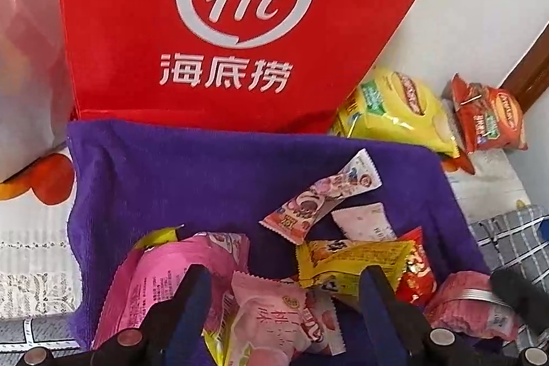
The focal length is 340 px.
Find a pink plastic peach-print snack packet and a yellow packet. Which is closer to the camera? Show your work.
Pink plastic peach-print snack packet: pixel (268, 336), depth ≈ 17.4 cm
Yellow packet: pixel (332, 266), depth ≈ 21.5 cm
Compare the depths: 17.4 < 21.5
Closer: pink plastic peach-print snack packet
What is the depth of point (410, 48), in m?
0.413
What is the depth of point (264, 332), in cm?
17.4
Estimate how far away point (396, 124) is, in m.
0.349
